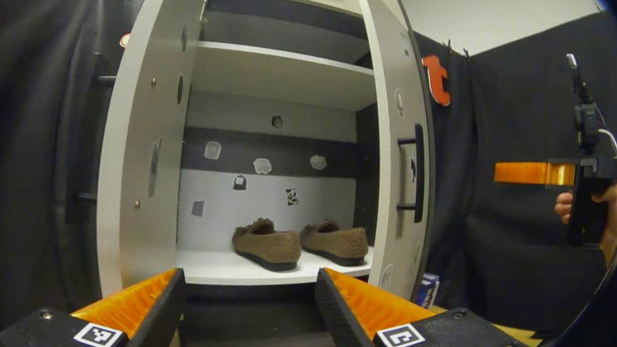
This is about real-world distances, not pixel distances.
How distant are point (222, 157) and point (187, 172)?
0.327ft

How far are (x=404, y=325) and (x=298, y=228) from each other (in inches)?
24.85

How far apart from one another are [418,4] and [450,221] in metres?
1.706

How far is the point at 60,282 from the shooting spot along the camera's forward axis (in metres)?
0.422

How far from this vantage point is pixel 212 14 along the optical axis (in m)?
0.478

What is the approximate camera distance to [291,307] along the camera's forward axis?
606 mm

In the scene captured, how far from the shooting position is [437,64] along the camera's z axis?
2.931 feet

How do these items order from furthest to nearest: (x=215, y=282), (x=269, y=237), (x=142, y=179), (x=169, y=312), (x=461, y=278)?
(x=461, y=278) → (x=269, y=237) → (x=215, y=282) → (x=142, y=179) → (x=169, y=312)

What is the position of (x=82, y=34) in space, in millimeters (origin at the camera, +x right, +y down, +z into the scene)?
(-667, -490, 474)

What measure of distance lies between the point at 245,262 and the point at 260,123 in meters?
0.397

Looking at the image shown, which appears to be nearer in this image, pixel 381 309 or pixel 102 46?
pixel 381 309

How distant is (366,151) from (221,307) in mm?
601

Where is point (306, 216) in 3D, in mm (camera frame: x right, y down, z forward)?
(-3, 130, 706)

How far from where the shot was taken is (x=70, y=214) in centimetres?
49.2

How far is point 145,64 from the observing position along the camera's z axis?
5.19 inches

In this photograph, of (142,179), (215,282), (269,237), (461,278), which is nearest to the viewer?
(142,179)

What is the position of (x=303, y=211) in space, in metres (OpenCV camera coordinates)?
(-0.012, 0.117, 0.704)

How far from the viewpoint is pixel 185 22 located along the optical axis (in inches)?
8.94

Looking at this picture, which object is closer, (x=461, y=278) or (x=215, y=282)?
(x=215, y=282)

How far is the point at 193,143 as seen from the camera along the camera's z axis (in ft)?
1.996

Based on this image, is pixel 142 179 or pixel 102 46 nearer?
pixel 142 179

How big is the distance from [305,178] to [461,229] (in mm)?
620

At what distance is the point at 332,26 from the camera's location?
546 mm
